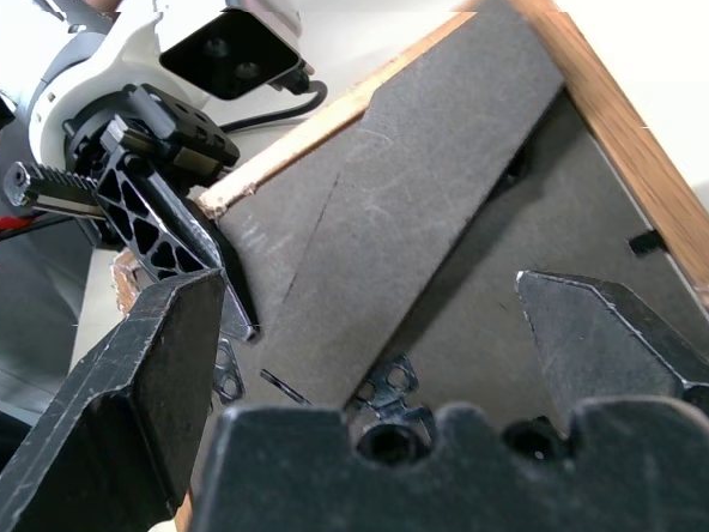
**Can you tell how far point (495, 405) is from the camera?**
about 12.2 cm

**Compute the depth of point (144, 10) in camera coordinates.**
about 15.0 cm

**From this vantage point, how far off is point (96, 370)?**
about 6.1 cm

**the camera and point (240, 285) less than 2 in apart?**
no

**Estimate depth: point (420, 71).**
about 14.2 cm

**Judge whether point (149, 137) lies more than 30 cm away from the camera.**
no

